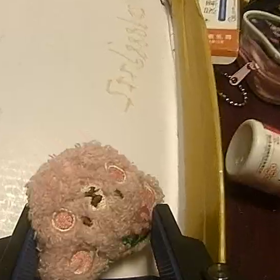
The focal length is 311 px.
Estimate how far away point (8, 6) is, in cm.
20.0
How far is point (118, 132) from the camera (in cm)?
16.3
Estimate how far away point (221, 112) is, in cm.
18.5
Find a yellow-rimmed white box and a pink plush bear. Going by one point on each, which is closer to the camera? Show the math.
Yellow-rimmed white box: at (187, 17), depth ≈ 17.5 cm
Pink plush bear: at (93, 215), depth ≈ 10.4 cm
Comparison: 10.4 < 17.5
Closer: pink plush bear
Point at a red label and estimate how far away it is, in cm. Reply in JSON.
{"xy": [275, 164], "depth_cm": 13.6}
